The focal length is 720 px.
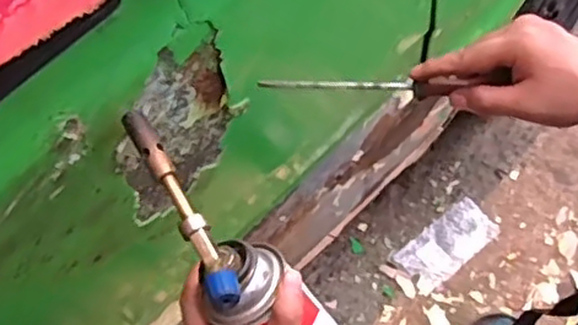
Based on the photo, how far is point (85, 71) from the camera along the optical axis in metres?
0.479

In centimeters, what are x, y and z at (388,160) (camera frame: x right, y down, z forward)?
(14.9, -0.4, 106.6)

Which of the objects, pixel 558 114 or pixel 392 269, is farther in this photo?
pixel 392 269

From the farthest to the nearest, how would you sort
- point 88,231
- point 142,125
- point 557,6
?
1. point 557,6
2. point 88,231
3. point 142,125

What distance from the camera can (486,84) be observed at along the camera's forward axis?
1.699 ft

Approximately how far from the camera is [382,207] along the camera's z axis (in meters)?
1.451

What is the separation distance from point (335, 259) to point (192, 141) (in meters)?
0.856

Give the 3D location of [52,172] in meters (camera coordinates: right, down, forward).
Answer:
(-0.159, 0.007, 0.495)

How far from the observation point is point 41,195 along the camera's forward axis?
505 millimetres

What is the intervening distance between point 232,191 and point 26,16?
1058 millimetres

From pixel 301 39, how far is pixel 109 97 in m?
1.020

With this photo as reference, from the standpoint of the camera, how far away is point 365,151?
94.2cm

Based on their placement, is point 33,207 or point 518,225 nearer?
point 33,207

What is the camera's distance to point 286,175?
4.785 feet

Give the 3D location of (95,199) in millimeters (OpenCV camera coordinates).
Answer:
(-147, 28, 556)

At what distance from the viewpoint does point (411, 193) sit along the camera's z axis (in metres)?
1.457

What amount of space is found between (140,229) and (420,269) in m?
0.872

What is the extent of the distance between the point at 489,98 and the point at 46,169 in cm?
30.8

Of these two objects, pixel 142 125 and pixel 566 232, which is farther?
pixel 566 232

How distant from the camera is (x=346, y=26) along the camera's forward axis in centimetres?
144.7

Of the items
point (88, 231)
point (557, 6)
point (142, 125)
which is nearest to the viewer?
point (142, 125)

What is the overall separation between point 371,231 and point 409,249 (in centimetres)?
8.5

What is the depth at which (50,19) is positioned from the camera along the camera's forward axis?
1.323ft
